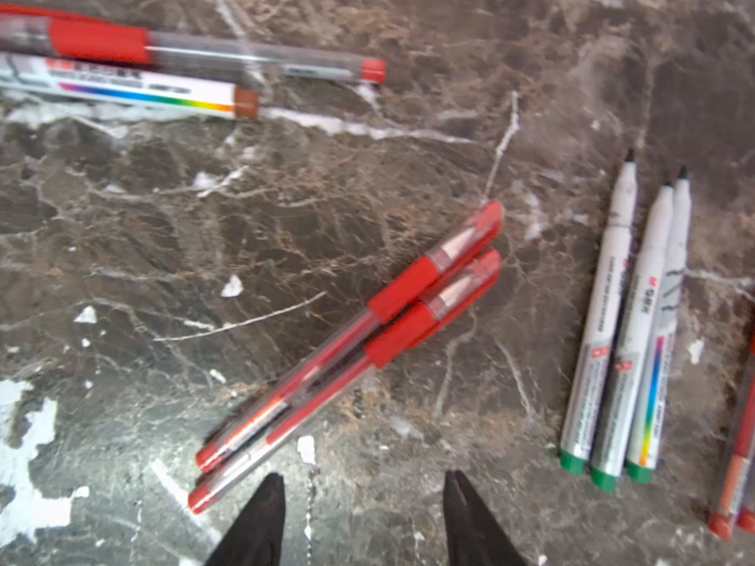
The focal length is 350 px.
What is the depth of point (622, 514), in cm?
16.8
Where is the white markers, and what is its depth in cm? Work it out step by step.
Position in the image: (634, 329)
Edge pixels: (601, 488), (667, 185)
Size in the image = √((667 - 601)² + (488 - 185)²) = 310 px
True size ≈ 12.9 cm
Distance = focal length · true size / size in the image = 350 · 12.9 / 310 = 14.6 cm
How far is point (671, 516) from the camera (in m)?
0.17
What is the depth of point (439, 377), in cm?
15.2
